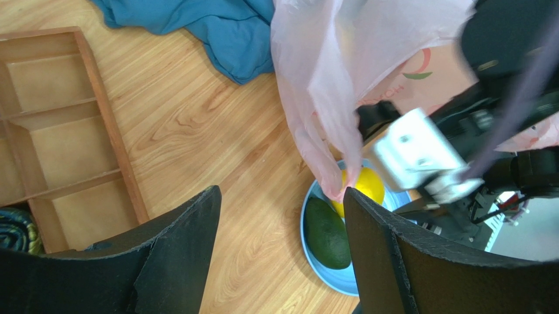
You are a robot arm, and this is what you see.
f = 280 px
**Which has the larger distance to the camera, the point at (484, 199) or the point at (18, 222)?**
point at (484, 199)

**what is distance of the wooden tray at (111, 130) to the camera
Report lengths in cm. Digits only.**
31.1

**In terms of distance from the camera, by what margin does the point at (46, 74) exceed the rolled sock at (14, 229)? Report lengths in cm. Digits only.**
7.3

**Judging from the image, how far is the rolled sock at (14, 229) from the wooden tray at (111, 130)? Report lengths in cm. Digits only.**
12.5

